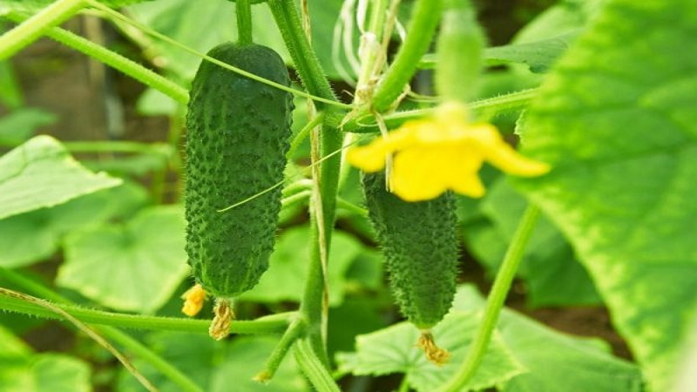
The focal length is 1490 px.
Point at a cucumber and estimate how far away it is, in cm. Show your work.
Location: (235, 166)
Edges: (223, 297), (244, 44)
Apparent span = sqrt((244 - 223)^2 + (297 - 44)^2) = 254 px
Real span: about 10.0 cm
Distance from the camera = focal length * real span / apparent span = 1490 * 10.0 / 254 = 58.7 cm
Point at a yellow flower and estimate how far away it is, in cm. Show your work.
Location: (442, 155)
Edges: (346, 157), (546, 164)
Apparent span = sqrt((546 - 346)^2 + (164 - 157)^2) = 200 px
Real span: about 5.6 cm
Distance from the camera = focal length * real span / apparent span = 1490 * 5.6 / 200 = 41.7 cm
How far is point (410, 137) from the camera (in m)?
0.41
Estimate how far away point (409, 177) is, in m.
0.42
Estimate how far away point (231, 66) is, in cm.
57.7
